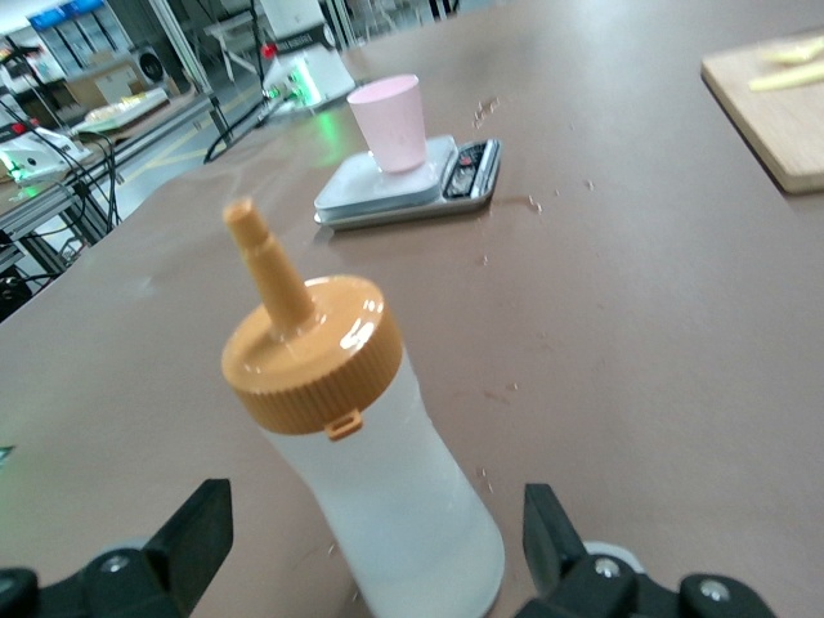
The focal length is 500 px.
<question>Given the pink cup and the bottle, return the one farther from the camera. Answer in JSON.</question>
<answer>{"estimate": "pink cup"}</answer>
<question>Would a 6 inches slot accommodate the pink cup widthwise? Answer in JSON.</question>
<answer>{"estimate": true}</answer>
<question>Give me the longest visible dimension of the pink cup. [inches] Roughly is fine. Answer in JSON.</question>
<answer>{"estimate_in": 4}</answer>
